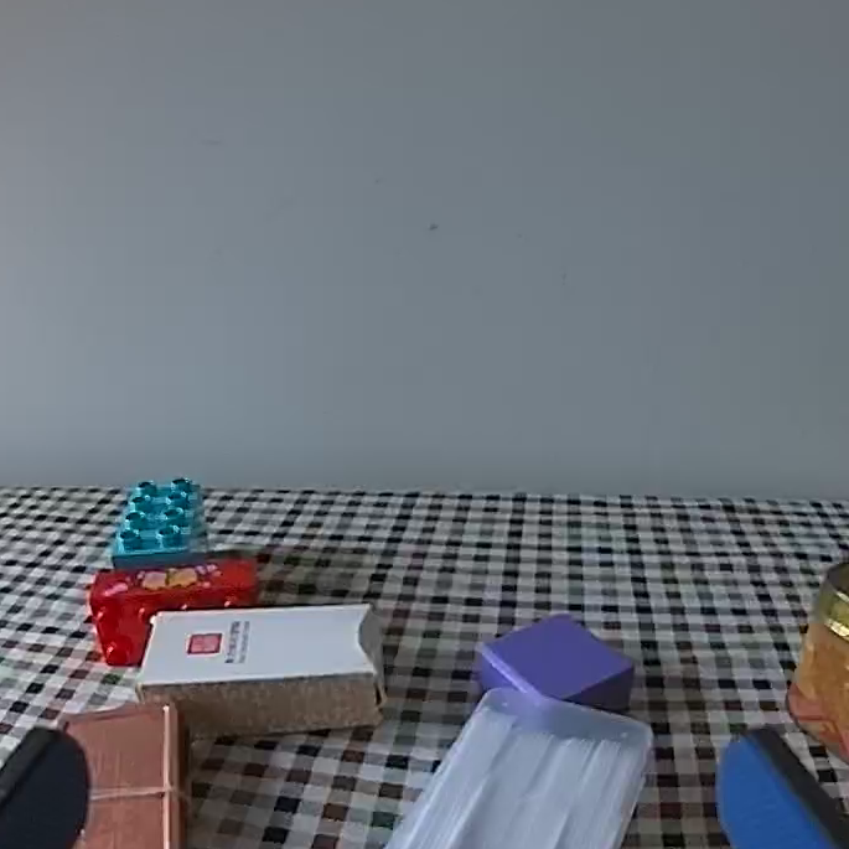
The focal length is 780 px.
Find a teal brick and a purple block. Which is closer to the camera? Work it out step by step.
Teal brick: at (162, 522), depth ≈ 36.9 cm
Purple block: at (559, 663), depth ≈ 28.5 cm
Comparison: 28.5 < 36.9
Closer to the camera: purple block
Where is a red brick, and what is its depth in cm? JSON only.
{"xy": [162, 600], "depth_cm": 32.5}
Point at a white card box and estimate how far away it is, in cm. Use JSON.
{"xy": [260, 663], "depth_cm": 28.4}
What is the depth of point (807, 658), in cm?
27.4
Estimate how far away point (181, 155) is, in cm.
42.2
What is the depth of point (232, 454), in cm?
50.5
